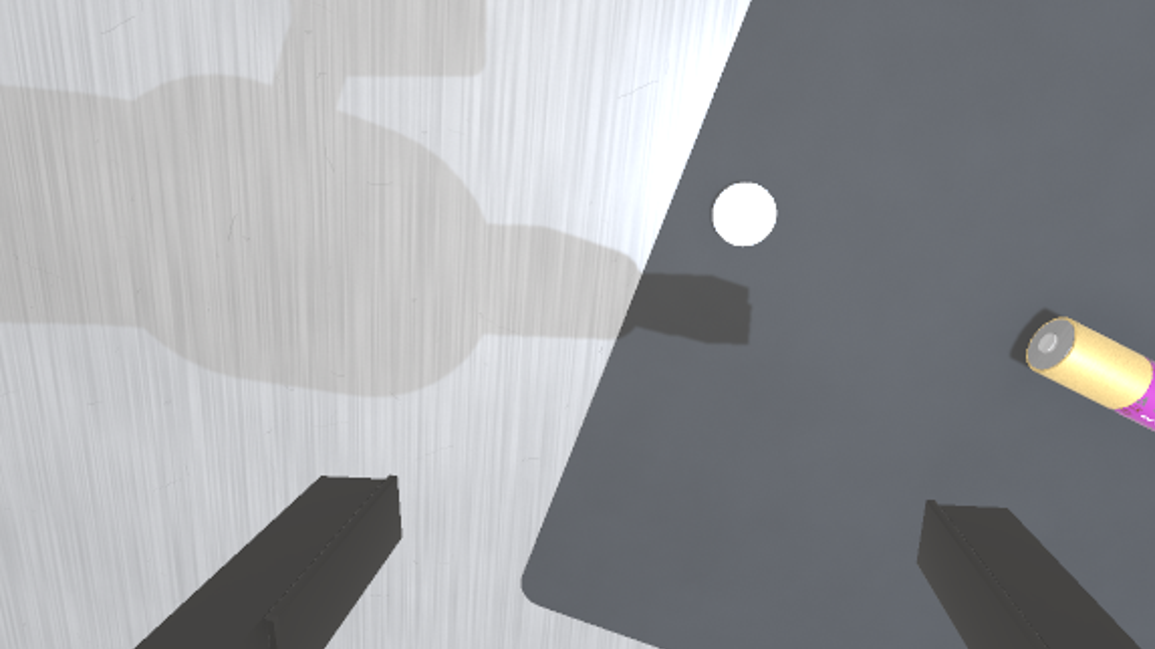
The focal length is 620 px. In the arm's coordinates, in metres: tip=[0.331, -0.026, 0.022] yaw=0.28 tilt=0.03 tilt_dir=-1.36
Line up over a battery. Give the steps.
Battery: pixel (1143, 390)
Spot straight below the gripper: (664, 335)
Error right in the image ≈ 0.138 m
Error up in the image ≈ -0.004 m
Image right, in the arm's axes = (cos(yaw), sin(yaw)) = (cos(0.28), sin(0.28)) = (0.961, 0.276)
Image up, in the arm's axes = (-sin(yaw), cos(yaw)) = (-0.276, 0.961)
Move = error right · image right + error up · image up = 0.138 · (0.961, 0.276) + (-0.004) · (-0.276, 0.961) = (0.134, 0.034) m
Target = tip + move = (0.331, -0.026) + (0.134, 0.034) = (0.465, 0.008) m
Length of the move = √(0.134² + 0.034²) = 0.138 m
Already lined up (within 0.02 m)? 0.138 ≥ 0.02, so no
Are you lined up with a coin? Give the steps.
Coin: pixel (744, 214)
Spot straight below the gripper: (664, 335)
Error right in the image ≈ 0.023 m
Error up in the image ≈ 0.040 m
Image right, in the arm's axes = (cos(yaw), sin(yaw)) = (cos(0.28), sin(0.28)) = (0.961, 0.276)
Image up, in the arm's axes = (-sin(yaw), cos(yaw)) = (-0.276, 0.961)
Move = error right · image right + error up · image up = 0.023 · (0.961, 0.276) + 0.040 · (-0.276, 0.961) = (0.011, 0.045) m
Target = tip + move = (0.331, -0.026) + (0.011, 0.045) = (0.342, 0.019) m
Length of the move = √(0.011² + 0.045²) = 0.046 m
Lined up (within 0.02 m)? 0.046 ≥ 0.02, so no
